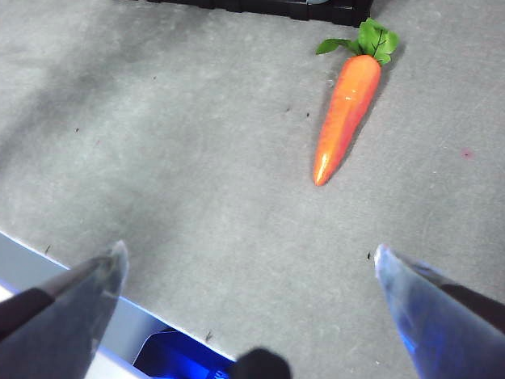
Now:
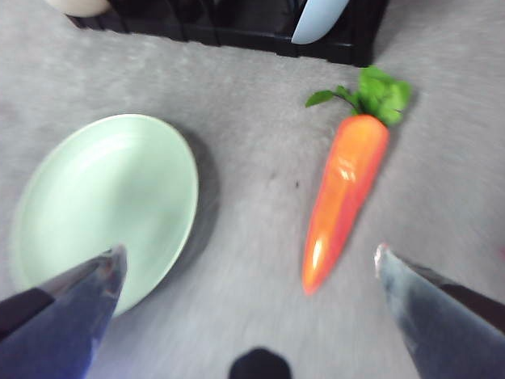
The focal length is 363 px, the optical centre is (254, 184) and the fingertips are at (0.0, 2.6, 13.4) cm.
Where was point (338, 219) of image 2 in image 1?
[342, 130]
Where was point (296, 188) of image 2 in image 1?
[307, 117]
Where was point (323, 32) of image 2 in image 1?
out of view
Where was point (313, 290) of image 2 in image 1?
[322, 185]
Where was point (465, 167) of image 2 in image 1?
[437, 97]
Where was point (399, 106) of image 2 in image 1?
[390, 50]
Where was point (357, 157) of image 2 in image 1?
[357, 85]
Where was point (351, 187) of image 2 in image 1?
[353, 107]
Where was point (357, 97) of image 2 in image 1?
[358, 43]
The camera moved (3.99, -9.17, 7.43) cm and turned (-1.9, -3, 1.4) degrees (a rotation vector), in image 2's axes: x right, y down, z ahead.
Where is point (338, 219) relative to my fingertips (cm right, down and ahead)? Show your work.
In image 1: (342, 130)
Lens distortion: small
With the camera's turn undone = (342, 130) rotated by (1.9, 3, -1.4) degrees = (361, 114)
Parallax in y = 114 − 219 = -105 px
Pixels from centre = 114 − 184 = -70 px
Depth = (focal length × move down − pixels from centre × move ahead) / parallax = (363 × (-9.17) − (-70) × 7.43) / (-105) = (-3328.71 − (-520.1)) / (-105) = -2808.61 / (-105) = 26.7 cm
Right of the camera = (x − centre x) × depth / focal length = (338 − 254) × 26.7 / 363 = 6.2 cm
Down from the camera = (y − centre y) × depth / focal length = (219 − 184) × 26.7 / 363 = 2.6 cm
From the fingertips = (right, down, depth) − fingertips = (6.2, 2.6, 26.7) − (0.0, 2.6, 13.4) = (6.2, 0.0, 13.3) cm
Between the fingers? no
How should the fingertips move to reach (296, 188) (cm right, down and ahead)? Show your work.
In image 1: (307, 117)
Lens distortion: small
With the camera's turn undone = (307, 117) rotated by (1.9, 3, -1.4) degrees = (325, 102)
Parallax in y = 102 − 188 = -86 px
Pixels from centre = 102 − 184 = -82 px
Depth = (focal length × move down − pixels from centre × move ahead) / parallax = (363 × (-9.17) − (-82) × 7.43) / (-86) = (-3328.71 − (-609.26)) / (-86) = -2719.45 / (-86) = 31.6 cm
Right of the camera = (x − centre x) × depth / focal length = (296 − 254) × 31.6 / 363 = 3.7 cm
Down from the camera = (y − centre y) × depth / focal length = (188 − 184) × 31.6 / 363 = 0.3 cm
From the fingertips = (right, down, depth) − fingertips = (3.7, 0.3, 31.6) − (0.0, 2.6, 13.4) = (3.7, -2.3, 18.2) cm
Between the fingers? no
